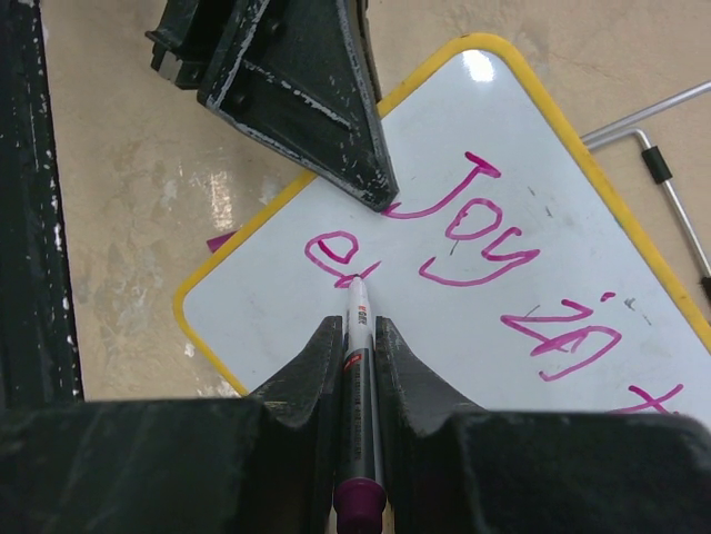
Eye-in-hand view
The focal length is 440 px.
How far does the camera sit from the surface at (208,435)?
approx. 3.2cm
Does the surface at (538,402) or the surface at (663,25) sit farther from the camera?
the surface at (663,25)
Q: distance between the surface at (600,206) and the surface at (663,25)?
approx. 27.5cm
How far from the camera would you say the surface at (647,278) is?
approx. 15.6cm
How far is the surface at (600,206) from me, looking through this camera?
approx. 15.9cm
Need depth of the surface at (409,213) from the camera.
approx. 18.6cm
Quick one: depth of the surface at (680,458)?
approx. 3.1cm
